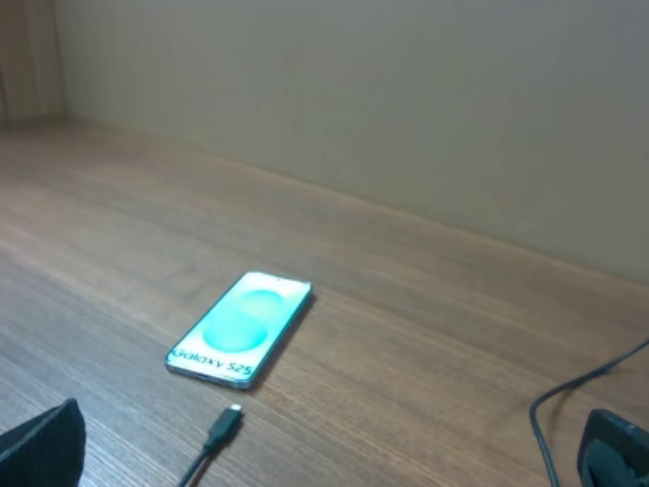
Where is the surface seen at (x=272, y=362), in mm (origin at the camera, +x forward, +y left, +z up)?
(387, 39, -89)

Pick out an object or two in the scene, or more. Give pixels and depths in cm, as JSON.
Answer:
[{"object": "phone", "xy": [240, 329], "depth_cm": 40.7}]

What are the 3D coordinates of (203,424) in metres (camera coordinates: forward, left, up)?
(0.328, 0.077, -0.115)

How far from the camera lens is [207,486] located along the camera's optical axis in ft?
0.945

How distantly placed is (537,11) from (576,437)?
409 mm

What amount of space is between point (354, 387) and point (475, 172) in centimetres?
34.5

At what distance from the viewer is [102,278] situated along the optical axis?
0.475 meters

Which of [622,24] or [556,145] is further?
[556,145]

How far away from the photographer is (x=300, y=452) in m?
0.314

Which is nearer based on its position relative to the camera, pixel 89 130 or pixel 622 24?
pixel 622 24

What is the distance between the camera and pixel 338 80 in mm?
666

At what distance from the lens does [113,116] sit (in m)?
0.936

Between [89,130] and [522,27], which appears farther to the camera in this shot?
[89,130]

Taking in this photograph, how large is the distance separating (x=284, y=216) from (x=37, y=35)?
2.089 feet

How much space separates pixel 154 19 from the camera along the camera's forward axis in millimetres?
801

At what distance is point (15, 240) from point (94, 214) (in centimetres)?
9.1

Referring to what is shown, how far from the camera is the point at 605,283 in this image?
0.541m

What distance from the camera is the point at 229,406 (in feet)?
1.127
